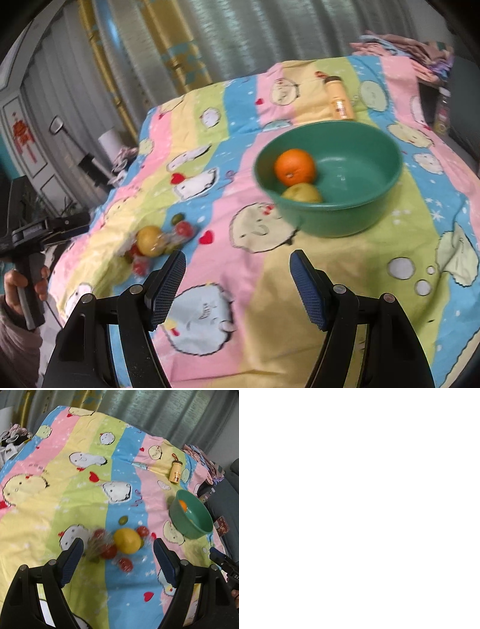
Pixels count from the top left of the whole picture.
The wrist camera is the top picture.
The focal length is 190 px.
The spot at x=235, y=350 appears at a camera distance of 13.5 cm.
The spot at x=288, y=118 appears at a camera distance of 53.4 cm.
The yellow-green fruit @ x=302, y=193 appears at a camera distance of 21.6 cm.
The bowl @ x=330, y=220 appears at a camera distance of 16.8 cm.
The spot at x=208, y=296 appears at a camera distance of 19.8 cm.
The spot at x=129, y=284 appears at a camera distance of 25.4 cm.
